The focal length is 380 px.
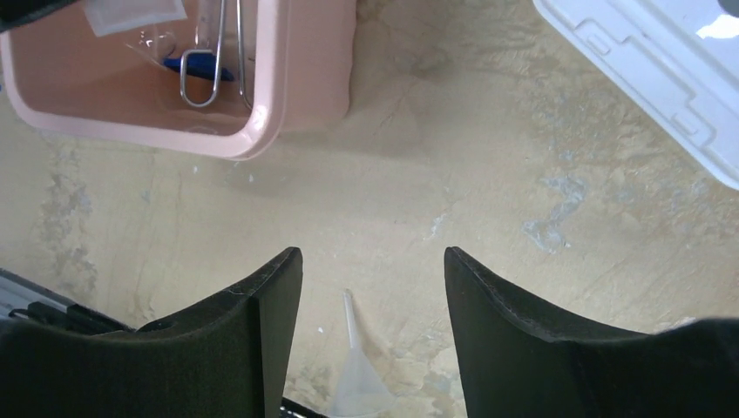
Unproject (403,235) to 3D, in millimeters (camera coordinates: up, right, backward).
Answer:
(-17, 24, -327)

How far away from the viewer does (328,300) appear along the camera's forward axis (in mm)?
367

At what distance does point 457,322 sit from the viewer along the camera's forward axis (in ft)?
0.413

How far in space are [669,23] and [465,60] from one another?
125 mm

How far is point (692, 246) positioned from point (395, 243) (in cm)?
21.4

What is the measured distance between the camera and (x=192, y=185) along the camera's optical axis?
15.80 inches

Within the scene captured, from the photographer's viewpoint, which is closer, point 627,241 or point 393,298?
point 627,241

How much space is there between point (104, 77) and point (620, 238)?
41.1 cm

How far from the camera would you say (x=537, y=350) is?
2.52 inches

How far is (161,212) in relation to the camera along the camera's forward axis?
0.424 m

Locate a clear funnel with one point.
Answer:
(357, 375)

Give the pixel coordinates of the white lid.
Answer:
(663,70)

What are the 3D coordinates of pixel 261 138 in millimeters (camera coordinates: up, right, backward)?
(39, -58, -191)

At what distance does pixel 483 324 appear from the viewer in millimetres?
96

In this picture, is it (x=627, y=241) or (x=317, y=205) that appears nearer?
(x=627, y=241)

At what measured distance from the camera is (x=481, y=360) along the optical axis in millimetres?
98

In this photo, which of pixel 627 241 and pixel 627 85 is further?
pixel 627 241

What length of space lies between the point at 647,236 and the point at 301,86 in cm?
25.5

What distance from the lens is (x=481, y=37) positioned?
10.93 inches
